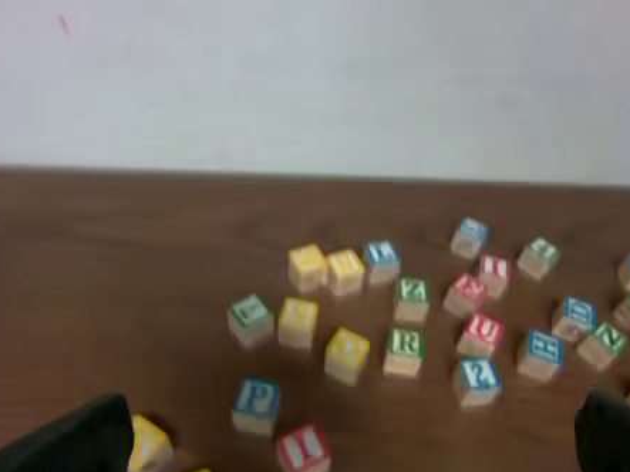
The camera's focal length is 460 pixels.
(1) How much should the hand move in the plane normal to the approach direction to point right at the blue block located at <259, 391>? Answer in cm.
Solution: left by 7 centimetres; down by 18 centimetres
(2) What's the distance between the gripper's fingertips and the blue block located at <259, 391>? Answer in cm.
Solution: around 28 centimetres
